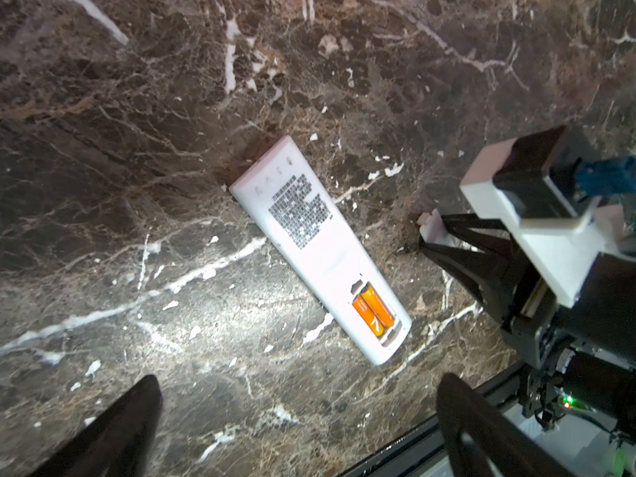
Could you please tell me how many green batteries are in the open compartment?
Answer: The batteries are orange rather than green, and there are two of them.
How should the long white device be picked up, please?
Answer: Grip it gently across its narrow sides and keep the open compartment facing up so nothing falls out.
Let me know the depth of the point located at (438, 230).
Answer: About 26.5cm
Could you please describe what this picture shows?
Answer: A white remote-like device lies on a dark marble-patterned surface with its compartment open and two orange batteries visible, while a black and white robotic gripper at the right holds a small whitish piece.
